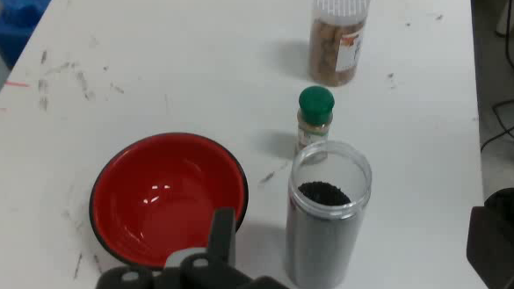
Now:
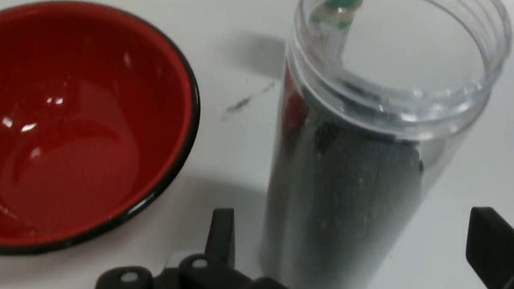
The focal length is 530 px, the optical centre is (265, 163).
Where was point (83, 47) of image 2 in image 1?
[181, 154]
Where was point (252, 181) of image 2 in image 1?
[278, 223]
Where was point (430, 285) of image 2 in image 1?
[379, 277]
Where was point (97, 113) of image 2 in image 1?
[189, 189]
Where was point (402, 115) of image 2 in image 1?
[336, 211]
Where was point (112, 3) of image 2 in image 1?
[187, 116]
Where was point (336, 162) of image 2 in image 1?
[314, 226]
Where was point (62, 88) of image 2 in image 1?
[169, 176]
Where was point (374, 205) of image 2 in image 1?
[333, 242]
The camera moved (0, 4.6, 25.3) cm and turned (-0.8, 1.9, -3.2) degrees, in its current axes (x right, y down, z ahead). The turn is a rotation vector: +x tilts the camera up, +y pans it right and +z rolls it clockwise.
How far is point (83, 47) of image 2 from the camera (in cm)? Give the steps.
Match in image 1: (181, 154)
Lens distortion: small
Without the rotation = (181, 154) rotated by (0.8, -1.9, 3.2) degrees = (164, 141)
Disparity in y = 141 - 47 = 94 px
Pixels from centre = 141 - 163 = -22 px
Depth = (focal length * move down - pixels from centre * move ahead) / disparity = (530 * 4.6 - (-22) * 25.3) / 94 = (2438 - (-556.6)) / 94 = 2994.6 / 94 = 31.9 cm
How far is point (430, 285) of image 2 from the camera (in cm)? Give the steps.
Match in image 1: (379, 277)
Lens distortion: small
Without the rotation = (379, 277) rotated by (0.8, -1.9, 3.2) degrees = (354, 274)
Disparity in x = 354 - 430 = -76 px
Pixels from centre = 354 - 265 = 89 px
Depth = (focal length * move right - pixels from centre * move ahead) / disparity = (530 * 0 - 89 * 25.3) / (-76) = (0 - 2251.7) / (-76) = -2251.7 / (-76) = 29.6 cm
